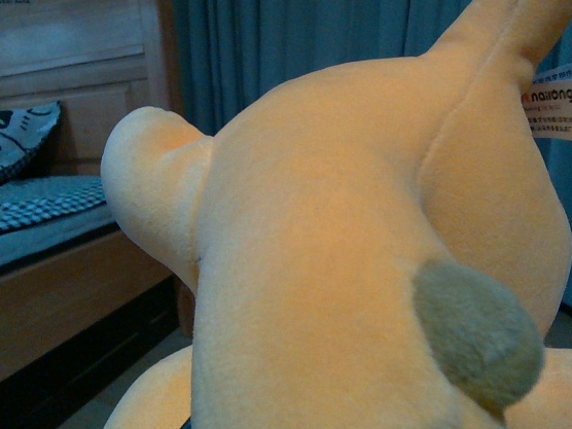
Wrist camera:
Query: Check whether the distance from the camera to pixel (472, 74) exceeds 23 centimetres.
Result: No
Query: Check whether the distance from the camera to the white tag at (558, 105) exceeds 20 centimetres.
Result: No
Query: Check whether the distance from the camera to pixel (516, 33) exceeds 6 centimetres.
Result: Yes
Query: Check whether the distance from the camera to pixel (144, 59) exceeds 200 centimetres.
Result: No
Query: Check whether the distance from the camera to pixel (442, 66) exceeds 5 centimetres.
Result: Yes
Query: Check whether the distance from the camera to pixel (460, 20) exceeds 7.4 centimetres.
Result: Yes
